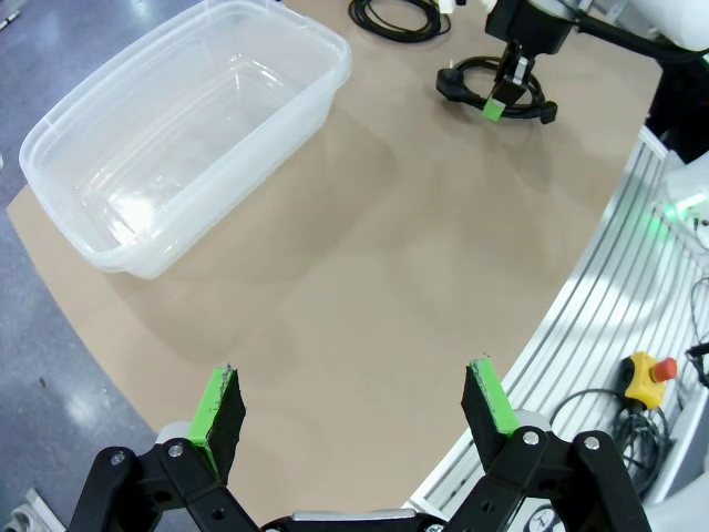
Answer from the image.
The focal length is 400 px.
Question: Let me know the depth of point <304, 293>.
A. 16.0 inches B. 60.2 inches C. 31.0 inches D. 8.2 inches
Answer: A.

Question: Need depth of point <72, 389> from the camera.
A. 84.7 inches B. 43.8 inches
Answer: B.

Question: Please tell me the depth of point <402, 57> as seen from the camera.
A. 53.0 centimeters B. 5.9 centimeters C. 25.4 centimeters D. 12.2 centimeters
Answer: A.

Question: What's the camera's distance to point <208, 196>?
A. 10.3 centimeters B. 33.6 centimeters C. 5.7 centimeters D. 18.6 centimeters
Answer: B.

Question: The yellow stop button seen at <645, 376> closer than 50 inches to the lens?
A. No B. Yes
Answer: B.

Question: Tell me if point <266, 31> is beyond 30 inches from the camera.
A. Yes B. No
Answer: B.

